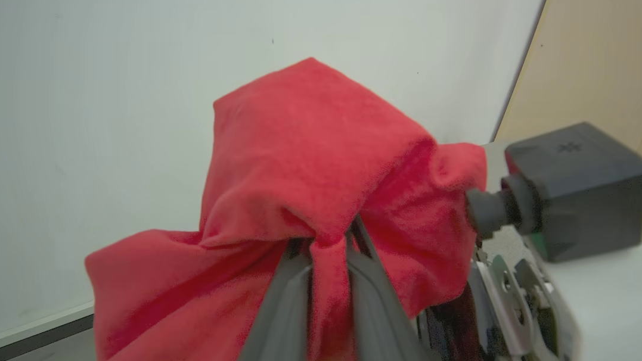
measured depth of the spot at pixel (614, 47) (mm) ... 1056
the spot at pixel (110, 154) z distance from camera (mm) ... 526
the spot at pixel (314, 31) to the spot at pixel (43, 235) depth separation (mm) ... 207
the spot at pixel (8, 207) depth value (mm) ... 453
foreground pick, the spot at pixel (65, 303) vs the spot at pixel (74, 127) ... spot at pixel (74, 127)
